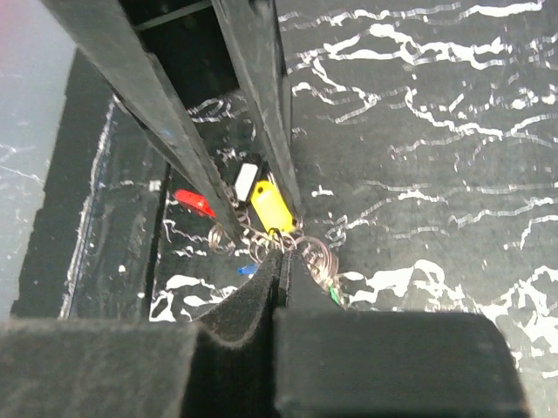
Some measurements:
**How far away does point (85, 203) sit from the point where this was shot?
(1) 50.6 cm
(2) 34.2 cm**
(2) 34.2 cm

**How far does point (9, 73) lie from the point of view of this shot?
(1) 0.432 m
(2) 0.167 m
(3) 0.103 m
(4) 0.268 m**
(1) 0.432 m

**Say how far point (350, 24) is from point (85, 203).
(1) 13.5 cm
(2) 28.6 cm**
(2) 28.6 cm

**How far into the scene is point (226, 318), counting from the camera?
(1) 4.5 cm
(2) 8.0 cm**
(2) 8.0 cm

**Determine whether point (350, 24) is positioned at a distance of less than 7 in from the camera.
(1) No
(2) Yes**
(1) No

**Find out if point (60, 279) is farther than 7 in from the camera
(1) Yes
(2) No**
(1) Yes

